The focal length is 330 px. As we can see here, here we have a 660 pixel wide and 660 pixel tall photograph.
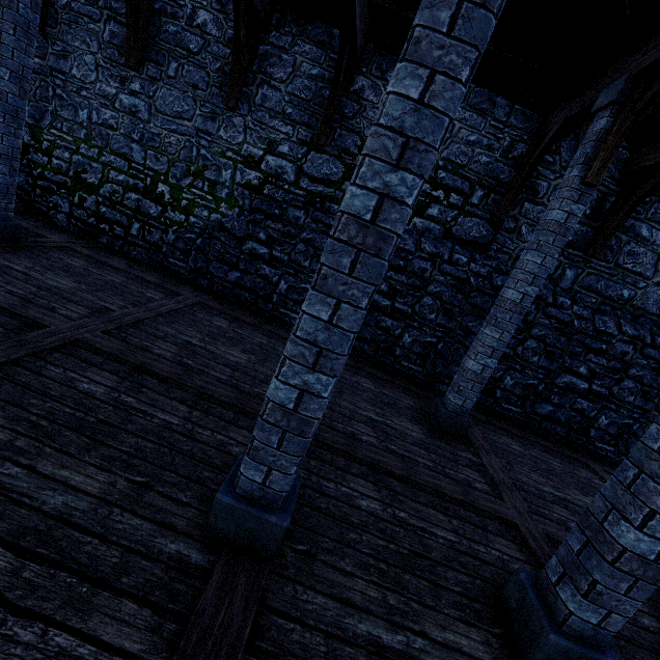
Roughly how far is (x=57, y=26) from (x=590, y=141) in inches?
414

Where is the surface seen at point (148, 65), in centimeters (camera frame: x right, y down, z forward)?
(-388, -567, 712)

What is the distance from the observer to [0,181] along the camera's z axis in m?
5.46

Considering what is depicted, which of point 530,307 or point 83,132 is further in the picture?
point 83,132

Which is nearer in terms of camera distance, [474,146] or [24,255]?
[24,255]

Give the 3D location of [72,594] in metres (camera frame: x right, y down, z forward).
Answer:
(-1.39, 1.42, 1.78)

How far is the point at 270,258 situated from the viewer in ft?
25.1

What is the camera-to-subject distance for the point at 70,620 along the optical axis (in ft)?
5.53

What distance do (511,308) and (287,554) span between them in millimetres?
4432

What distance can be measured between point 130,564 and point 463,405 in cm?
481

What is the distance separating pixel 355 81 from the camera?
6.78m

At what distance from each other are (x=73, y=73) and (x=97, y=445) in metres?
8.88

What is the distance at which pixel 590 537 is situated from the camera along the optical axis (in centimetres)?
231

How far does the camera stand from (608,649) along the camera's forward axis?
230 cm

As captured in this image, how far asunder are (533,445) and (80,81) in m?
12.4

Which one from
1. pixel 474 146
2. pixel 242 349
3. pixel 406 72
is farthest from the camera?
pixel 474 146

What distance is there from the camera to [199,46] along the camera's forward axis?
6937 mm

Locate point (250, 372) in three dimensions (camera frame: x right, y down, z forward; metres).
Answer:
(-1.18, 0.62, 4.92)

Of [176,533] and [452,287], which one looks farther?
[452,287]

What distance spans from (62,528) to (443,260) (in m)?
7.00

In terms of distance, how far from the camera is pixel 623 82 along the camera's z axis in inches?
165

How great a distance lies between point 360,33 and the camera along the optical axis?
5.81 meters

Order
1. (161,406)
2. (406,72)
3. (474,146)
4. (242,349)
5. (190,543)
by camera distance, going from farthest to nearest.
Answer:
(474,146) > (242,349) > (161,406) > (190,543) > (406,72)
